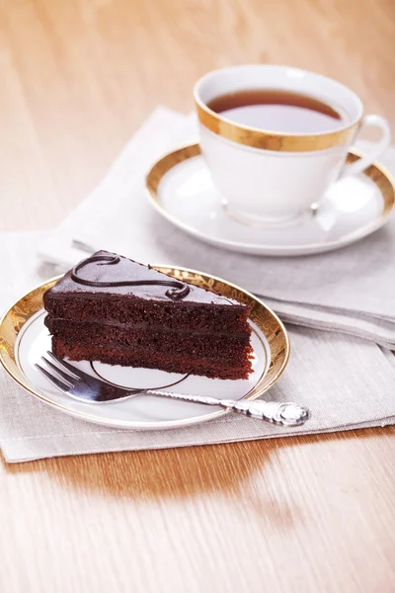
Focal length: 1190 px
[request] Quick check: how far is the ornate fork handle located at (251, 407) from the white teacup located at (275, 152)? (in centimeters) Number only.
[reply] 18.3
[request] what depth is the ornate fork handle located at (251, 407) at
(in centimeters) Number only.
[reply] 58.1
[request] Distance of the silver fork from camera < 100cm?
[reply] Yes
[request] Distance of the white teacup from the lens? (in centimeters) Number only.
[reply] 69.9
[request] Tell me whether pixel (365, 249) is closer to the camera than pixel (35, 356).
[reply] No
